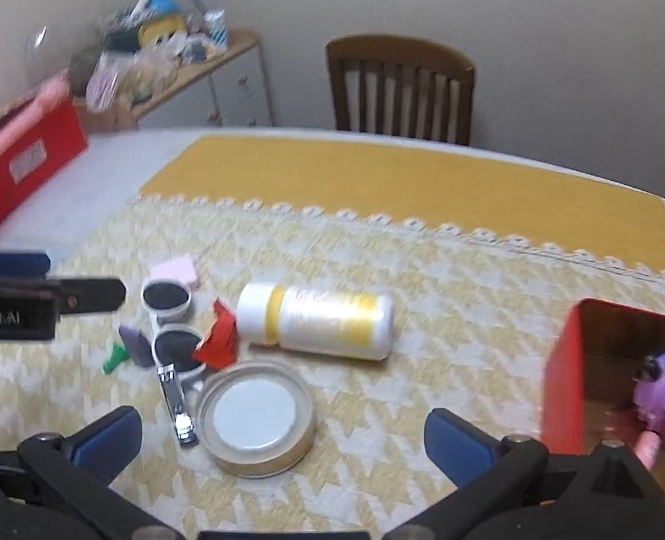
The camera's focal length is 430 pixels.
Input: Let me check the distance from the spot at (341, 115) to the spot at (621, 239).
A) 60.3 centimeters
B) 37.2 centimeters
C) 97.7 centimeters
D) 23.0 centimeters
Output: C
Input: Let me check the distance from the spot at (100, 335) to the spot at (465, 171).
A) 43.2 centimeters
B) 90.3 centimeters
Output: A
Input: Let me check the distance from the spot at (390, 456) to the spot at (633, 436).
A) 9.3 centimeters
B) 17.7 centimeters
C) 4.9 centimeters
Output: B
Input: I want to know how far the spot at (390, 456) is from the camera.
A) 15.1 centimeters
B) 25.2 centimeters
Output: B
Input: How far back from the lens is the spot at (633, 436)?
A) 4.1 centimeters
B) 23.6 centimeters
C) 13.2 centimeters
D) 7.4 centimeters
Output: B
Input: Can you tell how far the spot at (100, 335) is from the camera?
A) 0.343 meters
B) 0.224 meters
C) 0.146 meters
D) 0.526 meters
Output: A
